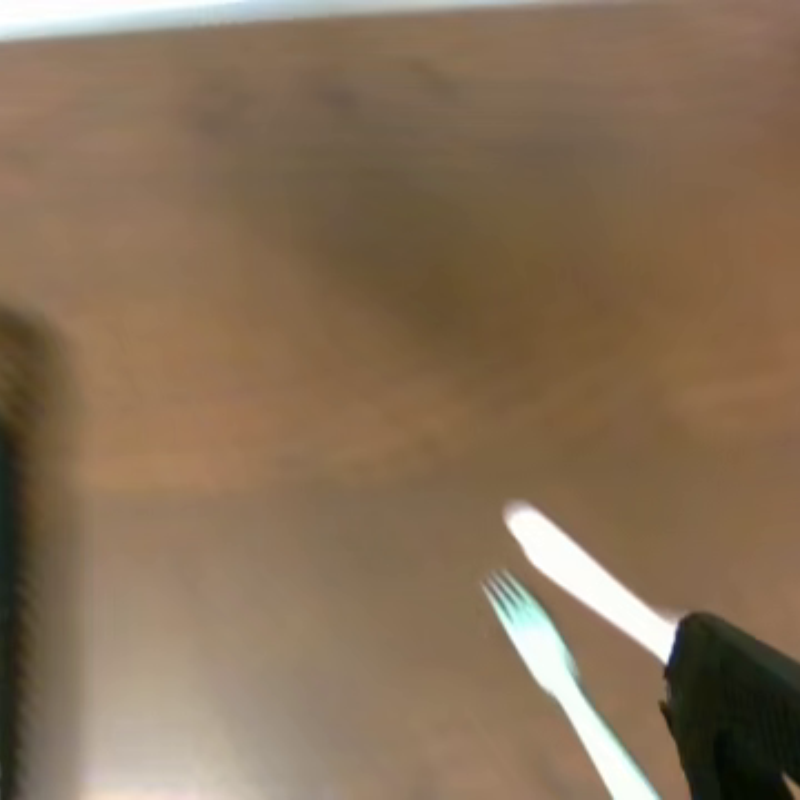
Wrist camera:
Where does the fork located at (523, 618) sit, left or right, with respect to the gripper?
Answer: right
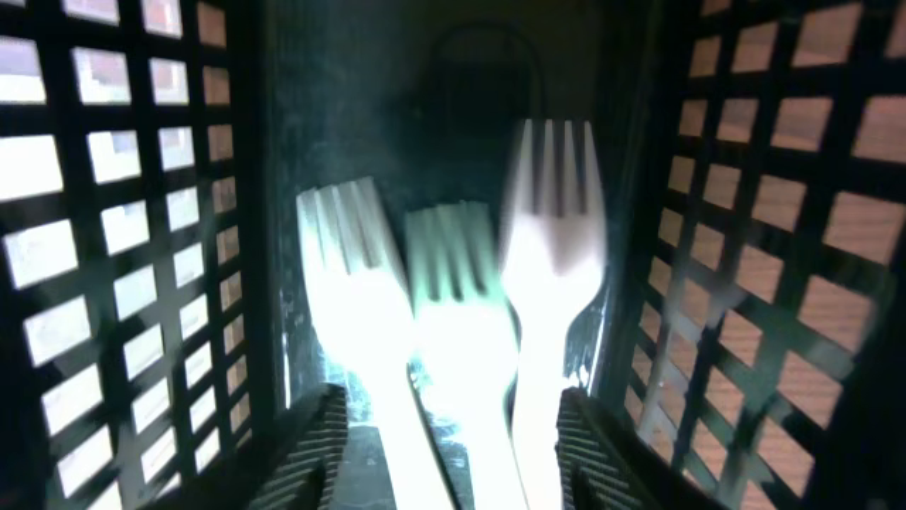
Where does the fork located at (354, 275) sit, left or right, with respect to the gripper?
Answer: left
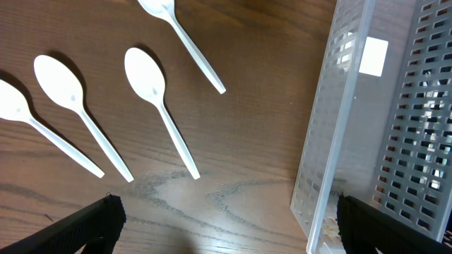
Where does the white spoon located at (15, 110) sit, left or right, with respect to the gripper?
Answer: left
